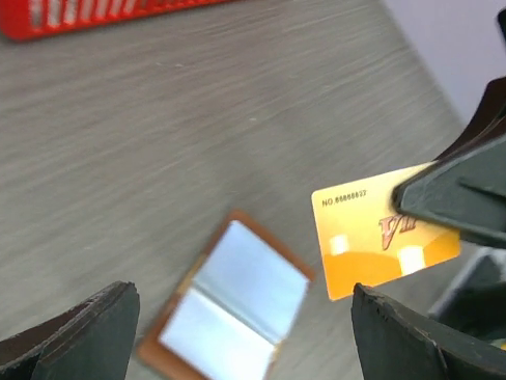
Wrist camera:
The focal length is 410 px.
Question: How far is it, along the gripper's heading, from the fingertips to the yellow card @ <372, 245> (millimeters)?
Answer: About 45 millimeters

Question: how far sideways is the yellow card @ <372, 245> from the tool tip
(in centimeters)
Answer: Right 6.2 centimeters

